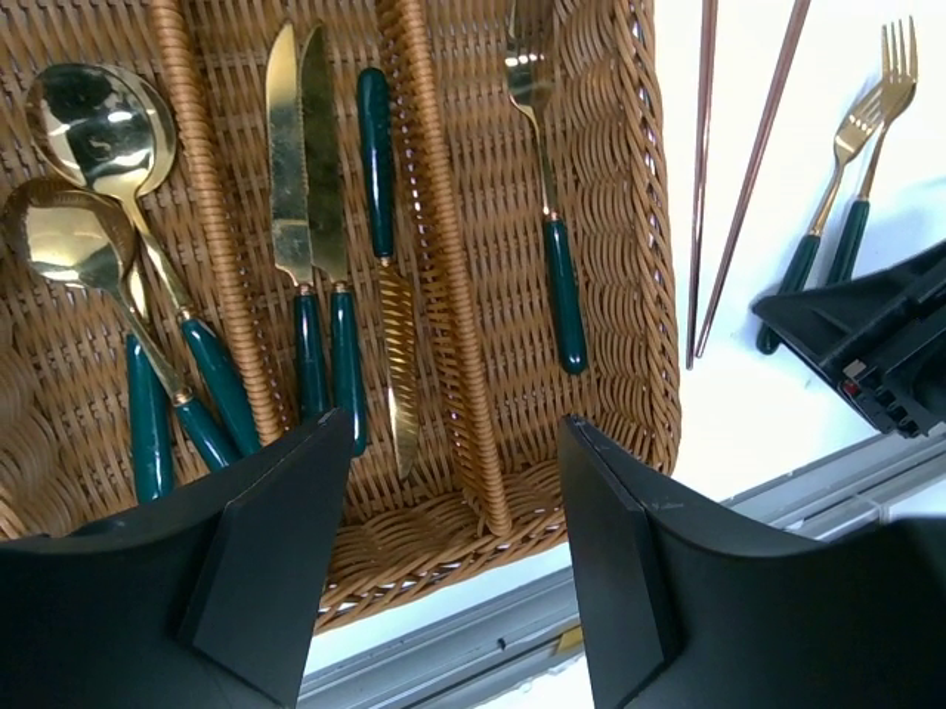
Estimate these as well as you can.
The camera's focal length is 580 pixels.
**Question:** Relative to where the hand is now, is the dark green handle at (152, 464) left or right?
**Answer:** left

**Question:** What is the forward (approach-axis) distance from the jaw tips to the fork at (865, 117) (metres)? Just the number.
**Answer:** 0.285

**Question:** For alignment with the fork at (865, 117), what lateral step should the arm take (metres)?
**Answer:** right 0.262

